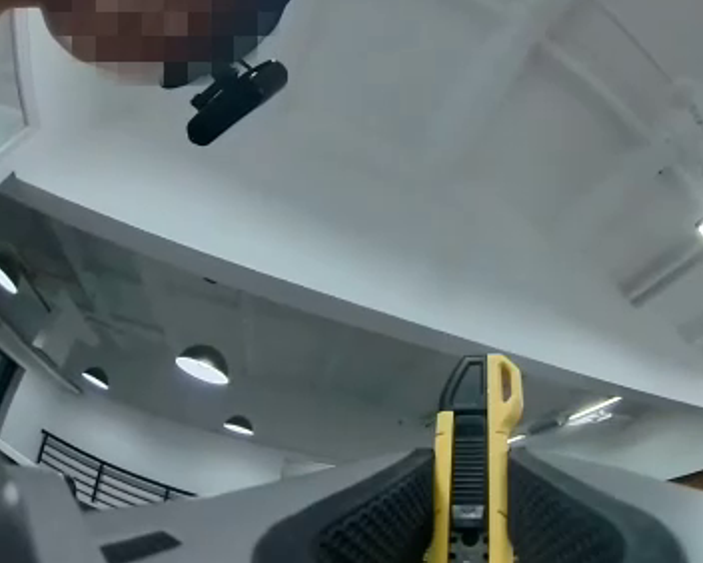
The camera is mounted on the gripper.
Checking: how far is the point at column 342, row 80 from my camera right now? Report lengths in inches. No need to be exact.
Roughly 93 in.
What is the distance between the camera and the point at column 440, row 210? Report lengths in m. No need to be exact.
About 2.42 m from the camera.
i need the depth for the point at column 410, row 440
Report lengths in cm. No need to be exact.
Approximately 665 cm.
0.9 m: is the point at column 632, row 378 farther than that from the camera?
yes
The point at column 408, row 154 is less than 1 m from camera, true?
no
